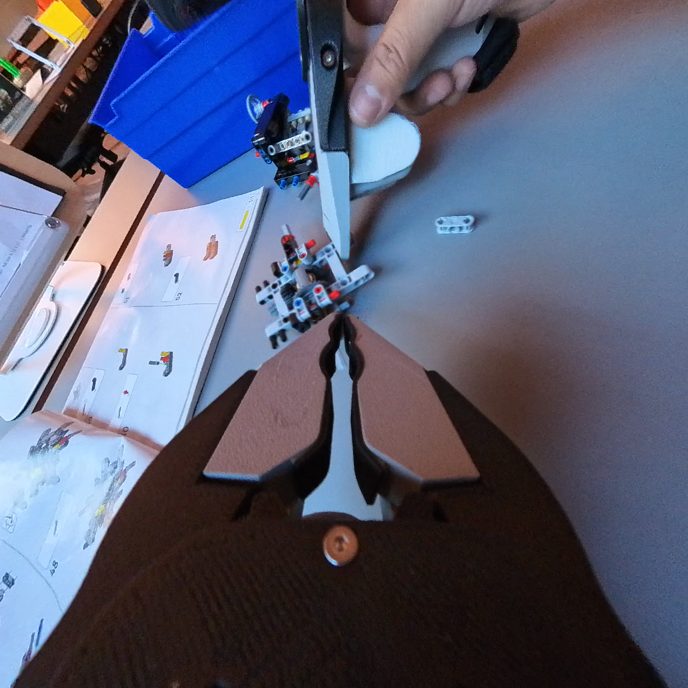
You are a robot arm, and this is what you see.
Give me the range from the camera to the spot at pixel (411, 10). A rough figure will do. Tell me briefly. Maybe 13 cm.
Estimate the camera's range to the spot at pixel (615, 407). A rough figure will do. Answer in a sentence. It's 13 cm away.
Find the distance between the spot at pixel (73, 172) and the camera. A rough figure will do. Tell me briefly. Maybe 165 cm.
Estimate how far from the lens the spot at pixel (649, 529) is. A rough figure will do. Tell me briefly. Roughly 11 cm from the viewpoint.
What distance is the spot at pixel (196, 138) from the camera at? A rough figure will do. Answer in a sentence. That's 32 cm.
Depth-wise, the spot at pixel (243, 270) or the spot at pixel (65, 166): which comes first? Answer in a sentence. I'd say the spot at pixel (243, 270).
